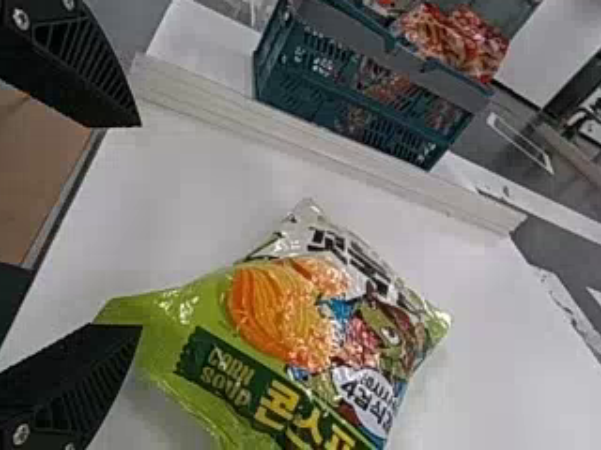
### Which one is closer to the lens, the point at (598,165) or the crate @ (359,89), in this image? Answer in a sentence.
The nearer to the camera, of the point at (598,165) and the crate @ (359,89), is the crate @ (359,89).

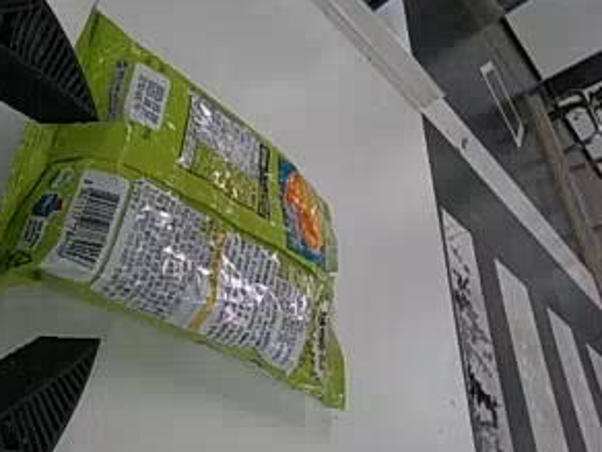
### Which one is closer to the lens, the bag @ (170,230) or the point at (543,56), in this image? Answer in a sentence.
The nearer to the camera, of the bag @ (170,230) and the point at (543,56), is the bag @ (170,230).

